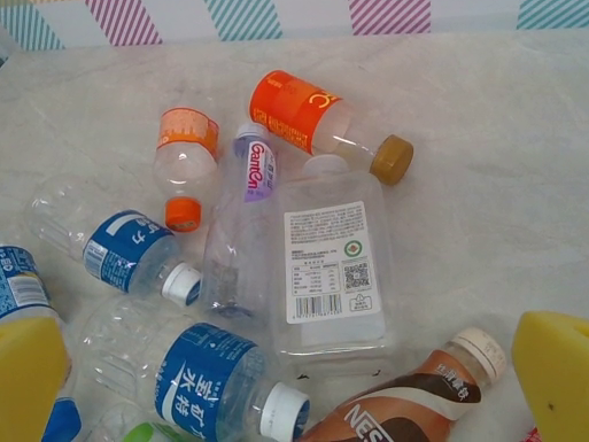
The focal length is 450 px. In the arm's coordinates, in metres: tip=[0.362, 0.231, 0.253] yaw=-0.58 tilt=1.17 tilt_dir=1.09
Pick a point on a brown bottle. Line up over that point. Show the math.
Brown bottle: pixel (411, 410)
Spot straight below the gripper: below the image
Offset right in the image ≈ 0.024 m
Offset up in the image ≈ 0.023 m
Image right, in the arm's axes = (cos(yaw), sin(yaw)) = (cos(-0.58), sin(-0.58)) = (0.836, -0.548)
Image up, in the arm's axes = (-sin(yaw), cos(yaw)) = (0.548, 0.836)
Move = offset right × image right + offset up × image up = 0.024 × (0.836, -0.548) + 0.023 × (0.548, 0.836) = (0.033, 0.006) m
Goal = tip + move = (0.362, 0.231) + (0.033, 0.006) = (0.395, 0.237) m
Length of the move = √(0.033² + 0.006²) = 0.034 m
Lined up before the move (within 0.02 m)? 0.034 ≥ 0.02, so no
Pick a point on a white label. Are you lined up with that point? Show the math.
White label: pixel (331, 264)
Spot straight below the gripper: below the image
Offset right in the image ≈ -0.012 m
Offset up in the image ≈ 0.115 m
Image right, in the arm's axes = (cos(yaw), sin(yaw)) = (cos(-0.58), sin(-0.58)) = (0.836, -0.548)
Image up, in the arm's axes = (-sin(yaw), cos(yaw)) = (0.548, 0.836)
Move = offset right × image right + offset up × image up = -0.012 × (0.836, -0.548) + 0.115 × (0.548, 0.836) = (0.053, 0.103) m
Goal = tip + move = (0.362, 0.231) + (0.053, 0.103) = (0.415, 0.334) m
Length of the move = √(0.053² + 0.103²) = 0.116 m
Lined up (within 0.02 m)? 0.116 ≥ 0.02, so no
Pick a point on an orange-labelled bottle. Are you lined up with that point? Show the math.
Orange-labelled bottle: pixel (308, 115)
Spot straight below the gripper: below the image
Offset right in the image ≈ -0.020 m
Offset up in the image ≈ 0.253 m
Image right, in the arm's axes = (cos(yaw), sin(yaw)) = (cos(-0.58), sin(-0.58)) = (0.836, -0.548)
Image up, in the arm's axes = (-sin(yaw), cos(yaw)) = (0.548, 0.836)
Move = offset right × image right + offset up × image up = -0.020 × (0.836, -0.548) + 0.253 × (0.548, 0.836) = (0.122, 0.222) m
Goal = tip + move = (0.362, 0.231) + (0.122, 0.222) = (0.484, 0.453) m
Length of the move = √(0.122² + 0.222²) = 0.253 m
Lined up (within 0.02 m)? 0.253 ≥ 0.02, so no
